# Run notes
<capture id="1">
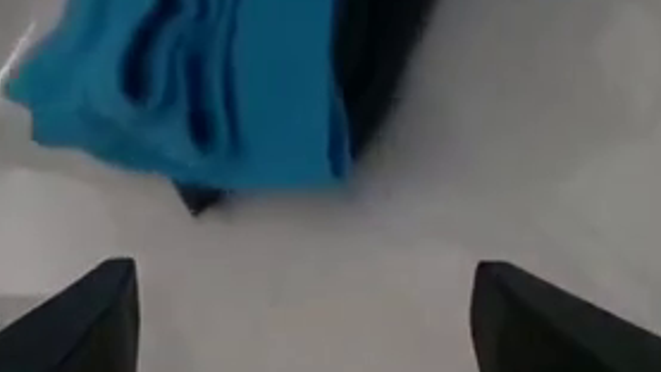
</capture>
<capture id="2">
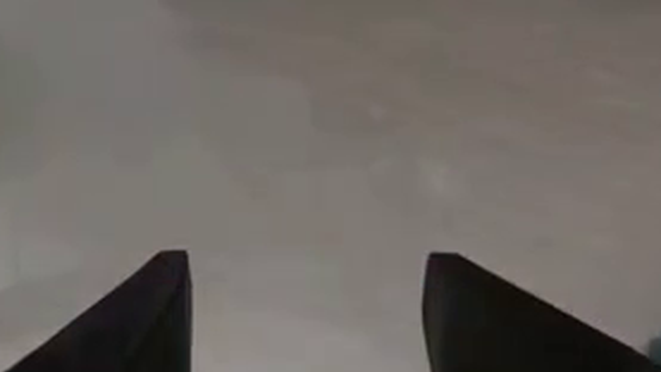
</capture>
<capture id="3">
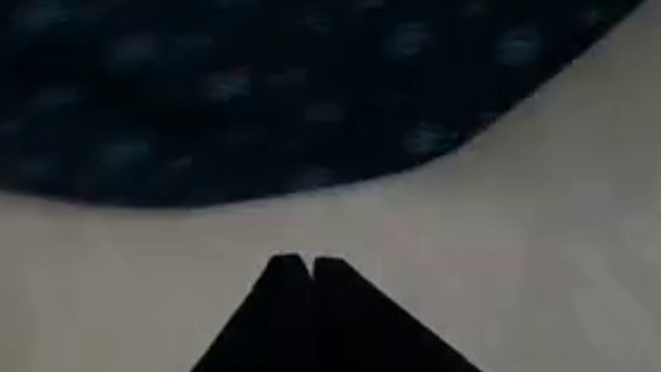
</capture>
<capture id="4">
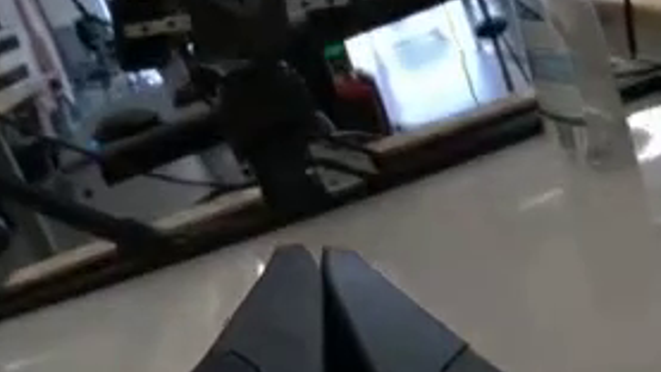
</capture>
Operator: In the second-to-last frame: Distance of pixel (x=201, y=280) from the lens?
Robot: 15.0 centimetres
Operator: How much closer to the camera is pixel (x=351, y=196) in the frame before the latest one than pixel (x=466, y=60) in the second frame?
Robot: 21.3 centimetres
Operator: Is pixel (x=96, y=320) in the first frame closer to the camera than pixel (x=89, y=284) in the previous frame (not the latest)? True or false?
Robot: true
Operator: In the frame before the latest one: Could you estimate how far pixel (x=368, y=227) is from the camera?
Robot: 13.5 centimetres
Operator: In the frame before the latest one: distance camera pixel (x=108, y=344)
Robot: 16.3 centimetres
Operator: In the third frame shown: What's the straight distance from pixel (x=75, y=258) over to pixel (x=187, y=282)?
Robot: 2.6 centimetres
